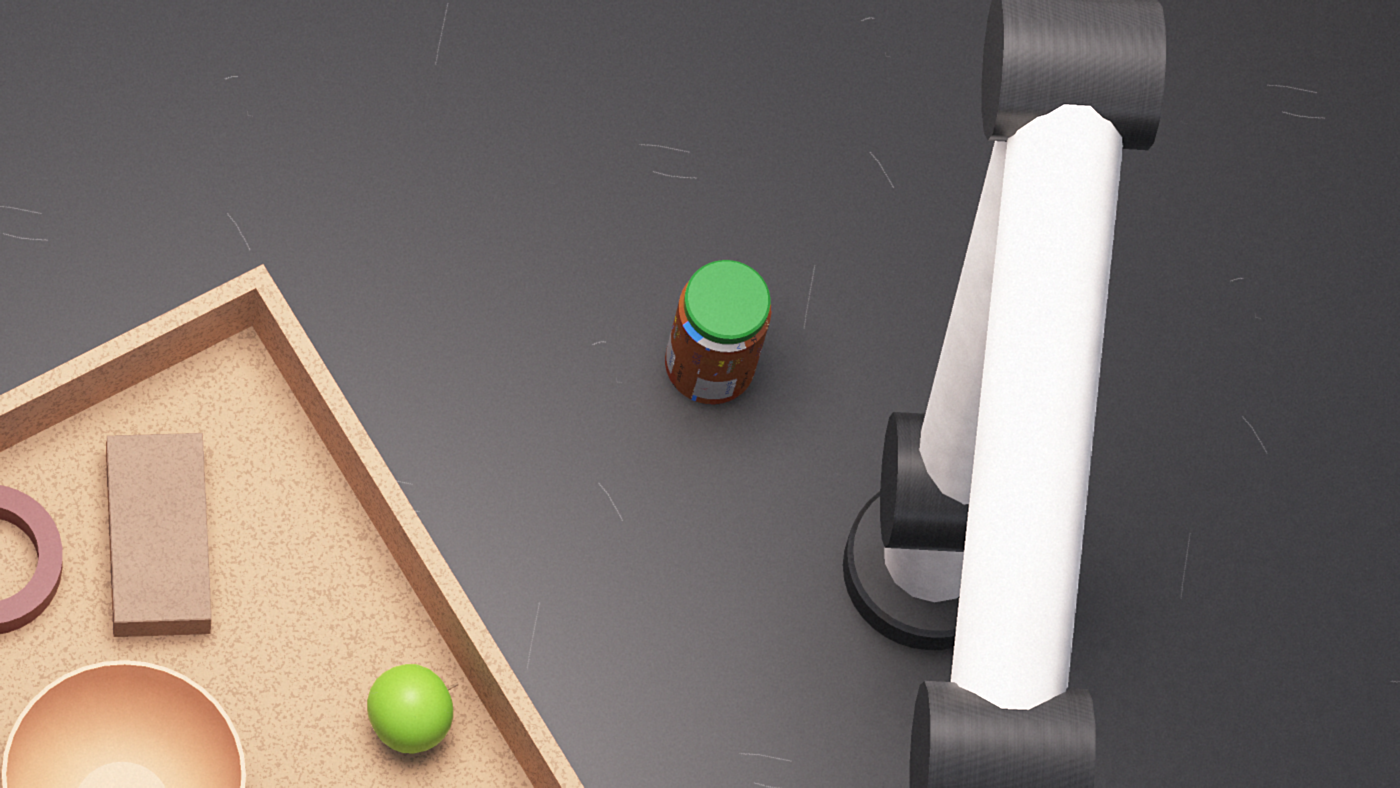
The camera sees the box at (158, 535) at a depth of 14.8 feet.
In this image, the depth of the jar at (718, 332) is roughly 14.8 feet.
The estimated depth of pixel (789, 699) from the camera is 14.9 feet.
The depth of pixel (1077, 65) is 13.0 feet.
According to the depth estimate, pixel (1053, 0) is 13.1 feet from the camera.
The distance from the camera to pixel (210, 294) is 14.9 feet.
